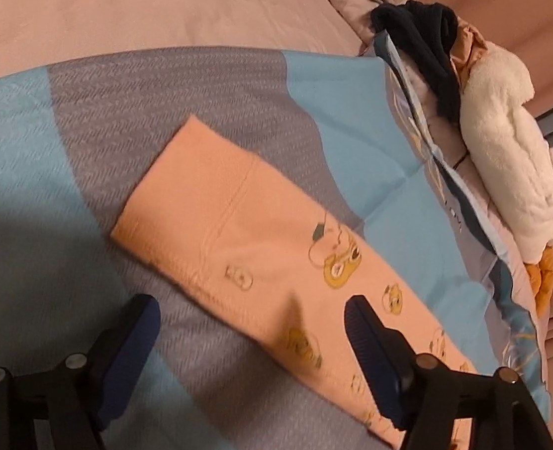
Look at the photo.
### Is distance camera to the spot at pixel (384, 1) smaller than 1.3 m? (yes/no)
yes

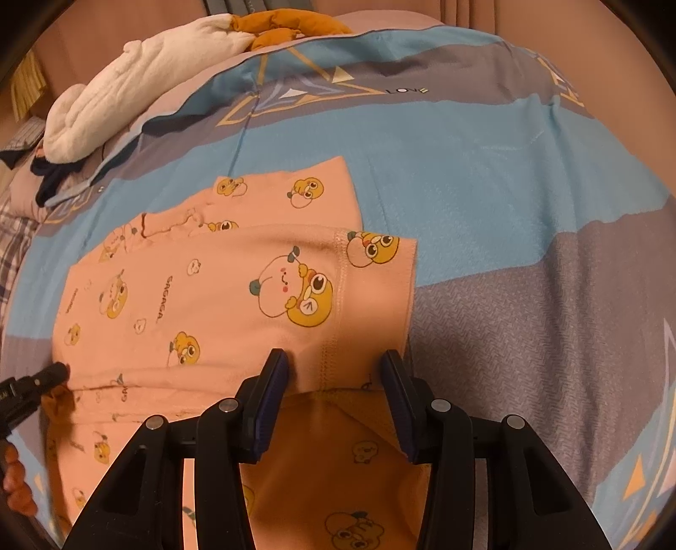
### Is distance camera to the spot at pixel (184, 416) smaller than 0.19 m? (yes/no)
yes

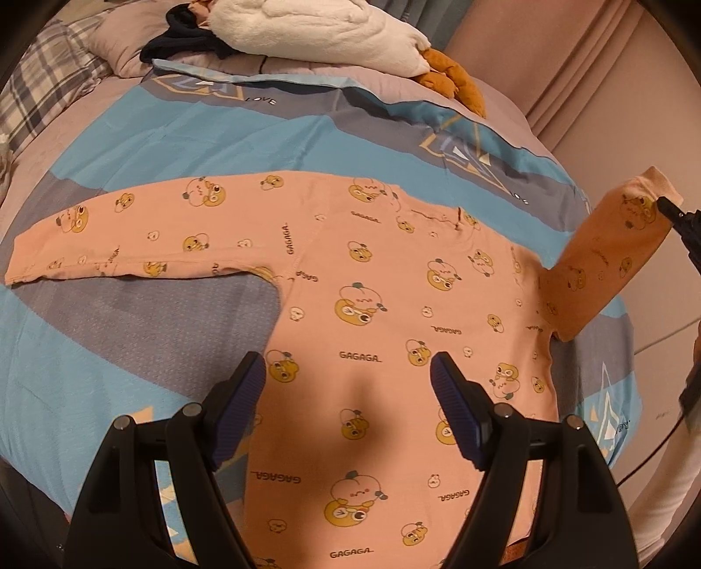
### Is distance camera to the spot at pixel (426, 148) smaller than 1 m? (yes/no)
yes

